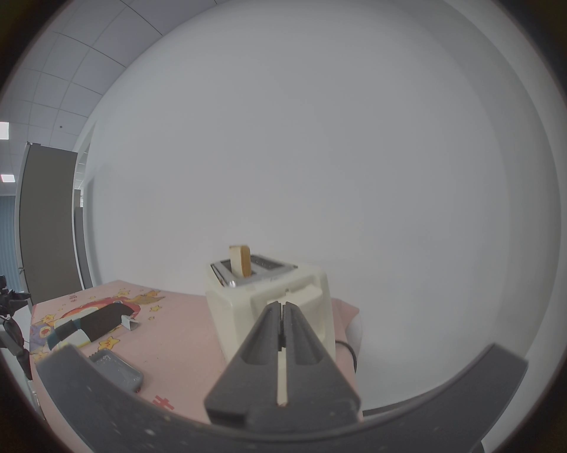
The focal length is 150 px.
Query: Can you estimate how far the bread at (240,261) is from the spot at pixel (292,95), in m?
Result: 0.494
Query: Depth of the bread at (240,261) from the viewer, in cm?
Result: 19.3
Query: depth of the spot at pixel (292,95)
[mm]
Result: 381
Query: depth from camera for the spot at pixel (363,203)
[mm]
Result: 360
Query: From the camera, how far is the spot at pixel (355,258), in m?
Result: 0.369
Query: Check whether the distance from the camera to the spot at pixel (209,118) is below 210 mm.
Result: Nope.
